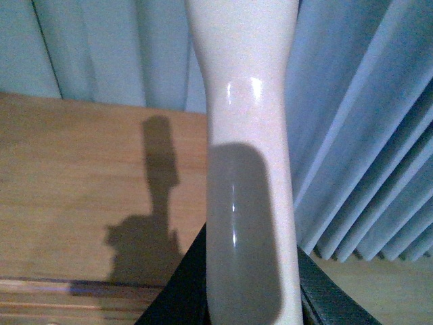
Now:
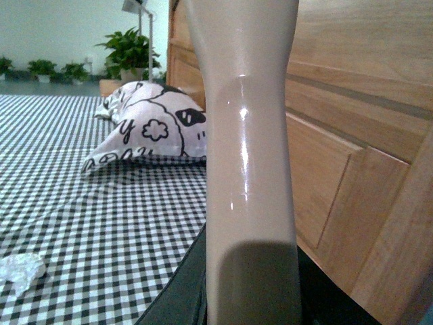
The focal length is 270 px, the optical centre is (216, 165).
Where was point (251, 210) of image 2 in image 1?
moved
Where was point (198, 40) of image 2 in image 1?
moved
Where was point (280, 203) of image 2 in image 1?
moved
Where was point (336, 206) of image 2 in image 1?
out of view
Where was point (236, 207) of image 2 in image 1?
moved
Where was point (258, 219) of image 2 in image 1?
moved
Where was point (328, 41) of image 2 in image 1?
out of view
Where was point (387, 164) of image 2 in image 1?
out of view
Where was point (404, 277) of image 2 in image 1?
out of view
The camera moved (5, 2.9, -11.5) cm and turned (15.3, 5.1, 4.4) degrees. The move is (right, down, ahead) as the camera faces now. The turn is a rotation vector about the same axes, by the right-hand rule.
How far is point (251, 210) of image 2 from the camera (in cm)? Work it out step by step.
Same point in image 1: it moved, so can't triangulate
Depth ≈ 6.8 cm
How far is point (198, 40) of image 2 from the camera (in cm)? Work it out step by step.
Same point in image 1: it moved, so can't triangulate
Depth ≈ 9.1 cm
